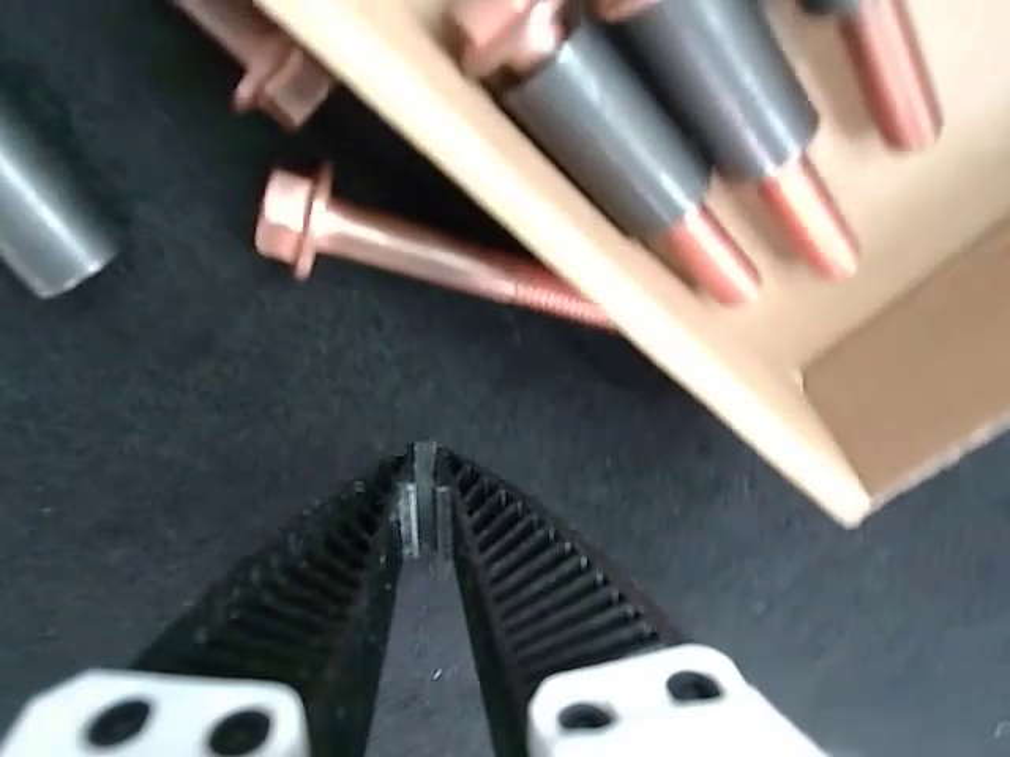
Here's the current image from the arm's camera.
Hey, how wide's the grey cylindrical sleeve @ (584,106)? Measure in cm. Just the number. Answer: 1.8
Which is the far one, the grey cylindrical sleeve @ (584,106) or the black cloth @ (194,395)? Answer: black cloth
